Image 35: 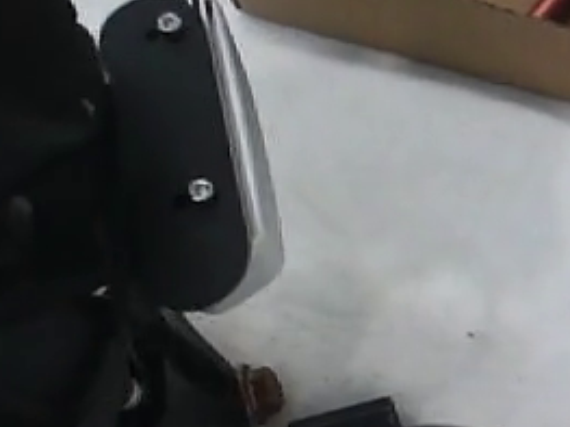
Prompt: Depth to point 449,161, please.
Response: ~14.3 inches

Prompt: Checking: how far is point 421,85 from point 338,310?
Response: ~3.4 inches

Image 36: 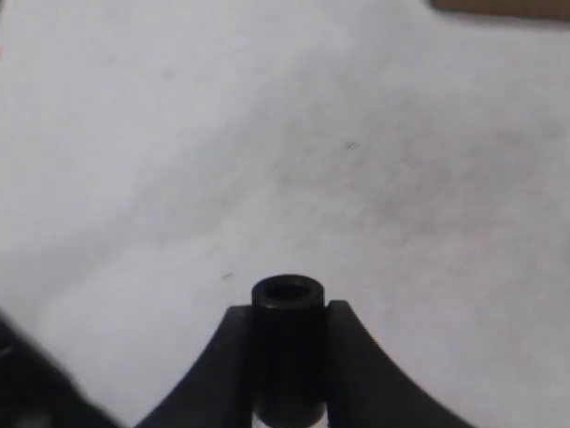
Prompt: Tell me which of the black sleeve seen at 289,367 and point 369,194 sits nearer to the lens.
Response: the black sleeve seen at 289,367

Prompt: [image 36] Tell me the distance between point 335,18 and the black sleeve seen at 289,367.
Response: ~15.5 inches

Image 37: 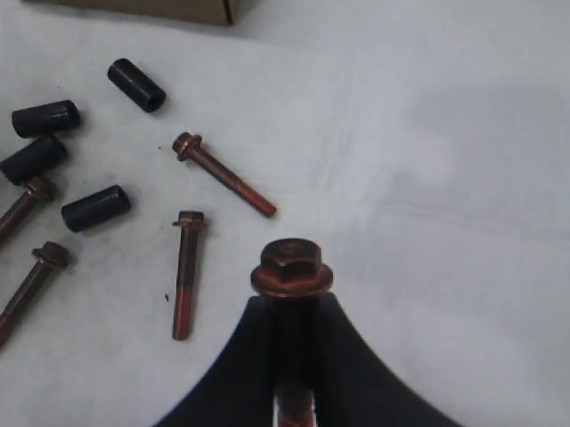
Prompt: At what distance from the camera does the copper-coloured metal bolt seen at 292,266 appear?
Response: ~3.7 inches

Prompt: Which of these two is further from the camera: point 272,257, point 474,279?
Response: point 474,279

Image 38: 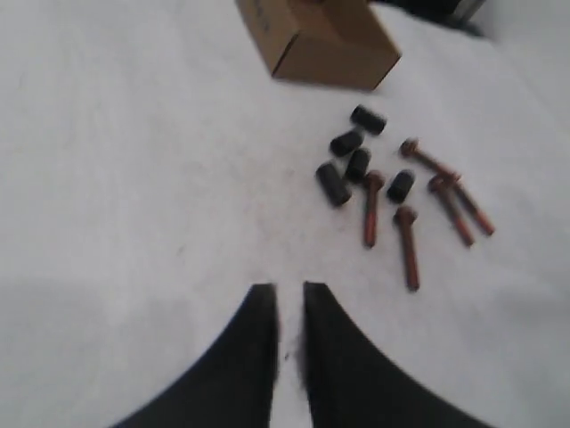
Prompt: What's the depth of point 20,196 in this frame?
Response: ~7.8 inches

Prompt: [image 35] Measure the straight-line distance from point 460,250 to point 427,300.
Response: ~0.8 inches

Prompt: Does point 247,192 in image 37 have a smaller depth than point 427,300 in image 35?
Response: yes

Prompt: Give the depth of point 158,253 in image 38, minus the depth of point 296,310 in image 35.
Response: -6.0 inches

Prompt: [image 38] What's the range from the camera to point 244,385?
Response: ~2.9 inches

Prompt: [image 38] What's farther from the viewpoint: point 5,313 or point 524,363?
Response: point 524,363

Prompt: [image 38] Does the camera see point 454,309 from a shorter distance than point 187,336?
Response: no

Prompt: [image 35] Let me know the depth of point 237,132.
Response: ~8.1 inches

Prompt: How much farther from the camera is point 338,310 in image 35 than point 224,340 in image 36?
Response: 10.1 inches

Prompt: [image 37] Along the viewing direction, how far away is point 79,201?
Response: ~9.7 inches

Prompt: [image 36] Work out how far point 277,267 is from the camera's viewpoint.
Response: ~15.1 inches

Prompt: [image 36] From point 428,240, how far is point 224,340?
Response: ~9.6 inches

